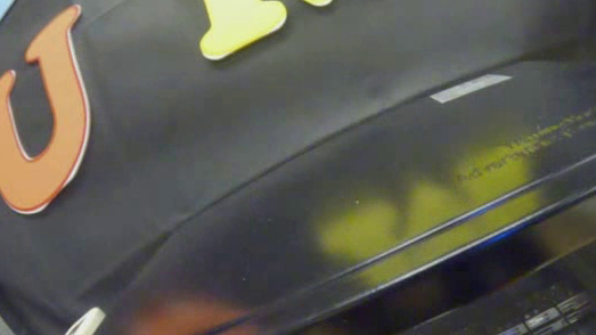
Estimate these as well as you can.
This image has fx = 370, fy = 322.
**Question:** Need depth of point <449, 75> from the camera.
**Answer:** The z-distance from the camera to point <449, 75> is 17.5in.

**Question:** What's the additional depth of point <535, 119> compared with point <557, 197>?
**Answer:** The depth of point <535, 119> exceeds that of point <557, 197> by 2.0in.

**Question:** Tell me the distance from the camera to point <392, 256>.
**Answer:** The distance from the camera to point <392, 256> comes out to 2.9in.

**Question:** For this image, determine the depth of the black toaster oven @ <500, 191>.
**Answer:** The black toaster oven @ <500, 191> lies at roughly 2.9in from the camera.

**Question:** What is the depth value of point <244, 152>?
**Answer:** From the lens, point <244, 152> is about 19.3in away.

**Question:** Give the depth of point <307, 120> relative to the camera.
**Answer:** The scene depth at point <307, 120> is 18.8in.

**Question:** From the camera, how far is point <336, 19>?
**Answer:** The scene depth at point <336, 19> is 18.1in.

